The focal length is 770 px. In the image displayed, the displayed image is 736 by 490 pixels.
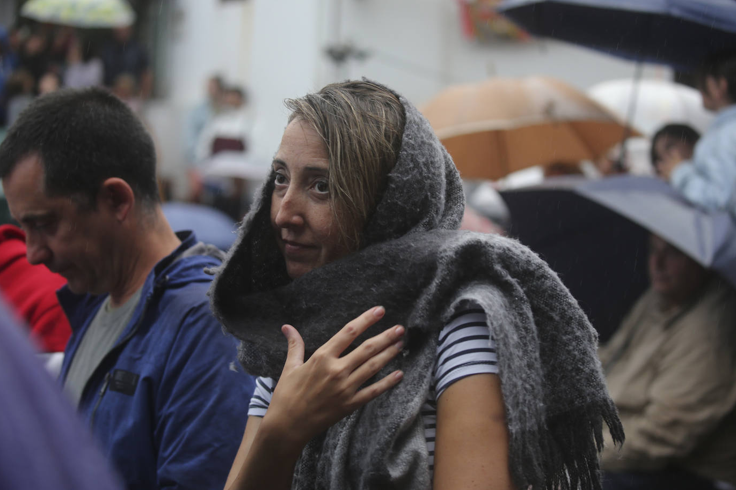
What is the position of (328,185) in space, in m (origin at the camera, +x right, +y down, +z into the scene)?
(-0.09, -0.14, 1.76)

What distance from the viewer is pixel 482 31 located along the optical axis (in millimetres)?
13923

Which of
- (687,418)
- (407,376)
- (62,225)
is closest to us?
(407,376)

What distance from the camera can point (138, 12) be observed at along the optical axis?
13772 millimetres

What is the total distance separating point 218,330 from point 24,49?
8975mm

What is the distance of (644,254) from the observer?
14.9 feet

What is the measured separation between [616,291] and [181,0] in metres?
10.9

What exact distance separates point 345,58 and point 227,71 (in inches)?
89.4

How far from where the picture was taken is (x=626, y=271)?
15.2ft

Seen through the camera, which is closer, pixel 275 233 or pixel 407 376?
pixel 407 376

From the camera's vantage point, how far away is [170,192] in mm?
12257

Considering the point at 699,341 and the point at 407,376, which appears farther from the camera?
the point at 699,341

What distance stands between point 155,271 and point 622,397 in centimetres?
257

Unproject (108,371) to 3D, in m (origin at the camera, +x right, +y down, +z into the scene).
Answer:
(-0.76, 0.37, 2.27)

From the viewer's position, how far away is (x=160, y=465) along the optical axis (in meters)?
2.09

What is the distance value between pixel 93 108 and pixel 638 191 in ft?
8.96

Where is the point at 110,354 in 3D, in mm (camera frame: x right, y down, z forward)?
(-763, 326, 2285)

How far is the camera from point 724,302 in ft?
12.4

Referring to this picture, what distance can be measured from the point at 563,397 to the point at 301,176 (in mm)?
761

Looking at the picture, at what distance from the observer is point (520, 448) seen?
58.0 inches

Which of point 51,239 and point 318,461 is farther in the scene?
point 51,239

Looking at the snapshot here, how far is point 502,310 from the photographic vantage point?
4.96 feet

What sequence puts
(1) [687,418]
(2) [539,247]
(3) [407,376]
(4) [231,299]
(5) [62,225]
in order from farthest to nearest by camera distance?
1. (2) [539,247]
2. (1) [687,418]
3. (5) [62,225]
4. (4) [231,299]
5. (3) [407,376]
